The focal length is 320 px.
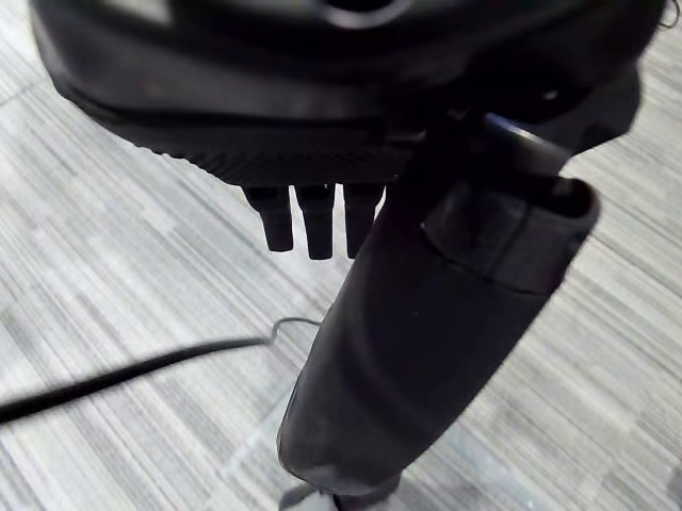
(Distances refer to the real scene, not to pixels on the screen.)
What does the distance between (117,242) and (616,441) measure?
1.011 m

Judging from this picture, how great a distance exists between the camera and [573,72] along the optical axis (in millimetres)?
45

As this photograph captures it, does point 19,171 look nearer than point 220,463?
No

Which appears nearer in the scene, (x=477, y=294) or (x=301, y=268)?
(x=477, y=294)

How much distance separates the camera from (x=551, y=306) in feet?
2.126

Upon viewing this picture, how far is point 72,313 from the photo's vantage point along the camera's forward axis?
0.585m

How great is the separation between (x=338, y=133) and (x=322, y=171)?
16 mm

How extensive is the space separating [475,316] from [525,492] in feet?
2.144

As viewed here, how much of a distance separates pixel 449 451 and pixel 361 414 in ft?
1.839

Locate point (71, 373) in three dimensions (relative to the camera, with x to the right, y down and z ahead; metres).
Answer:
(-0.496, 0.180, 0.553)

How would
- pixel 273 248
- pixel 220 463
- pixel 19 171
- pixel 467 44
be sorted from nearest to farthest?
pixel 467 44
pixel 273 248
pixel 220 463
pixel 19 171

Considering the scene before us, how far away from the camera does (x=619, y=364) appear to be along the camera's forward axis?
61.7cm

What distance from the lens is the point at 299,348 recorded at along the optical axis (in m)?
0.589

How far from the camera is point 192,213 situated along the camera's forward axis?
0.669m

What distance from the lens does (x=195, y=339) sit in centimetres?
58.4

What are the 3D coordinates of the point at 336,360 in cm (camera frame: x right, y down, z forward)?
(-0.6, 2.4, 8.4)

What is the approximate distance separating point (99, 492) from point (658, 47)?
5.636 ft

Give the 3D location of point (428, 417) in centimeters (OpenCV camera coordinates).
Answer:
(2.0, 4.1, 8.8)

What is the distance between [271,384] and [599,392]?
0.605 m

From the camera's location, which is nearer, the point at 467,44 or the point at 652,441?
the point at 467,44

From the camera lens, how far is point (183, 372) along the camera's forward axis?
1.855 feet

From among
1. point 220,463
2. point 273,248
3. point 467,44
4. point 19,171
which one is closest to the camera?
point 467,44

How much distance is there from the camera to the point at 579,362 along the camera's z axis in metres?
0.615
